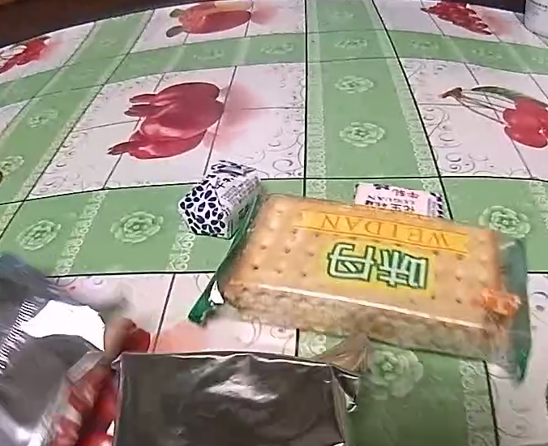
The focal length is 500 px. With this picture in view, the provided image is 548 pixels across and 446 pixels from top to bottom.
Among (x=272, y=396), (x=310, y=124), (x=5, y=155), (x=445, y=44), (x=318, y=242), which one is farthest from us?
(x=445, y=44)

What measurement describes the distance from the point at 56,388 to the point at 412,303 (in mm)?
101

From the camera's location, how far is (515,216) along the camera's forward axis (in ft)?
0.629

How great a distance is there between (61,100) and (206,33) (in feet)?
0.422

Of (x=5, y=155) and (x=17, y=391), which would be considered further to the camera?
(x=5, y=155)

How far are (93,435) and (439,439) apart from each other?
9.9 cm

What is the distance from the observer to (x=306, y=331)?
6.08 inches

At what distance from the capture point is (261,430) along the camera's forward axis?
0.102 meters

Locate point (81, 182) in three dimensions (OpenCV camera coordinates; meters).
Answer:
(-0.095, -0.023, 0.237)

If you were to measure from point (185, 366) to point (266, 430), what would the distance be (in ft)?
0.086

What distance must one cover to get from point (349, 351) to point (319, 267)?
2.7 centimetres

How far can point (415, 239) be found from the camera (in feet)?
0.516

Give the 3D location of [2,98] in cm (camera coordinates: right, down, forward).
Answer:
(-21.4, -11.2, 35.6)

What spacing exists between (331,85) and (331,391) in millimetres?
217

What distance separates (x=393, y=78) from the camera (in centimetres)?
29.1

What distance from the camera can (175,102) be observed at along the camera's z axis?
29.1cm

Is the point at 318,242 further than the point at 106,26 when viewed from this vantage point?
No

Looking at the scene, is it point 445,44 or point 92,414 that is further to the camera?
point 445,44

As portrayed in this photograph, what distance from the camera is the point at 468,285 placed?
0.141 meters

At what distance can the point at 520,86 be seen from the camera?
0.942ft

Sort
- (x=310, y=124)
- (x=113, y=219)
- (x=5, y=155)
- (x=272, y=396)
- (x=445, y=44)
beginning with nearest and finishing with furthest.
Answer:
(x=272, y=396) < (x=113, y=219) < (x=310, y=124) < (x=5, y=155) < (x=445, y=44)

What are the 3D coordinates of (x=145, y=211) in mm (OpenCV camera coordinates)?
(-55, -6, 211)

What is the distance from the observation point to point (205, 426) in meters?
0.103
